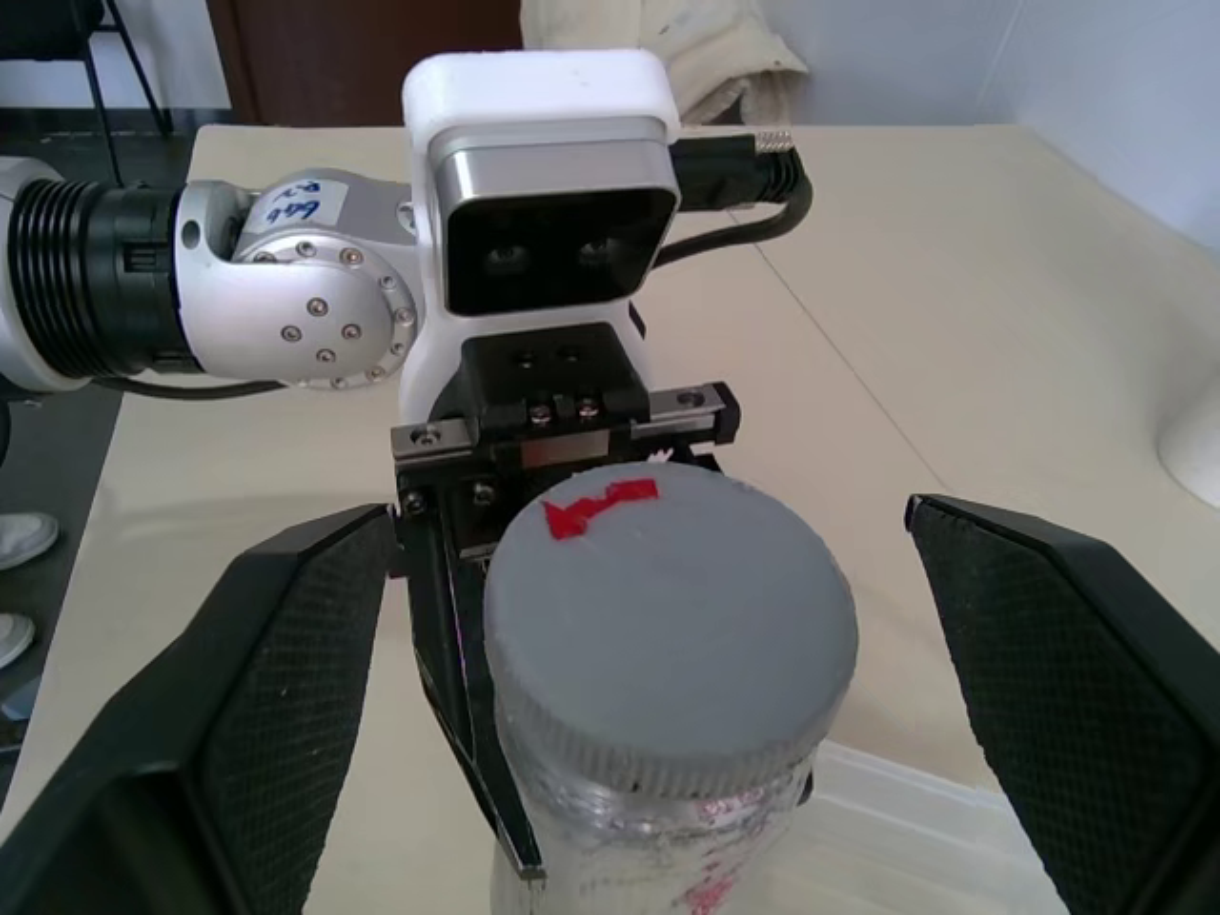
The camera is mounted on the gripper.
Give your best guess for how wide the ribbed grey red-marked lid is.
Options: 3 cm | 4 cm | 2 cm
4 cm
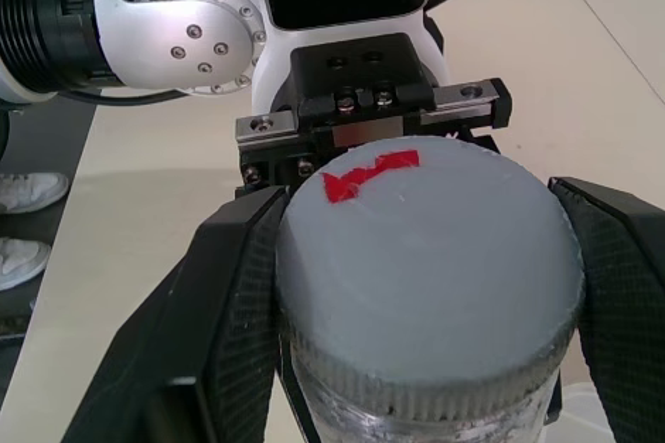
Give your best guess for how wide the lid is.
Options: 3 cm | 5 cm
5 cm
